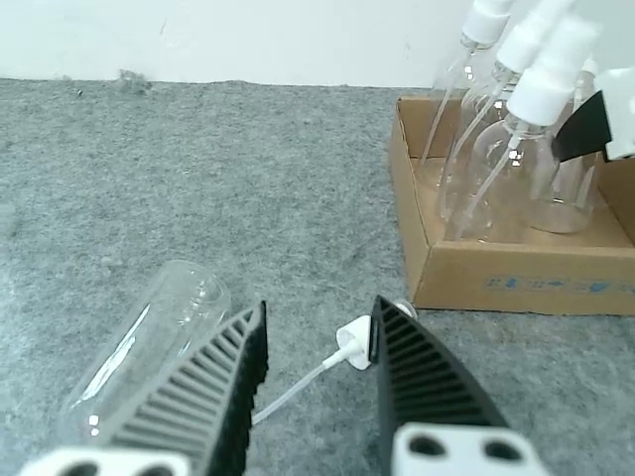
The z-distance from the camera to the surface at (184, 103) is 0.440 m.
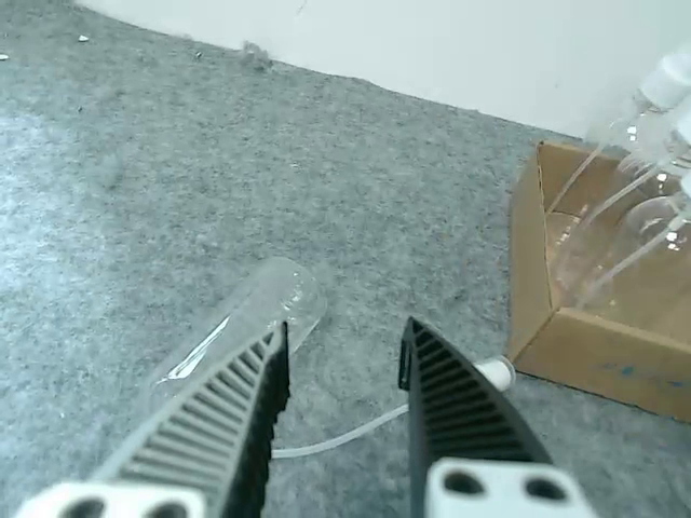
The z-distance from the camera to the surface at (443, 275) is 0.312 m.
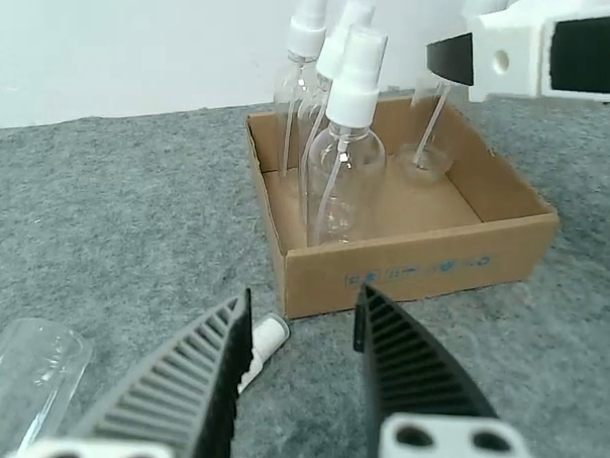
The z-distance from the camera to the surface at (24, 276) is 0.303 m.
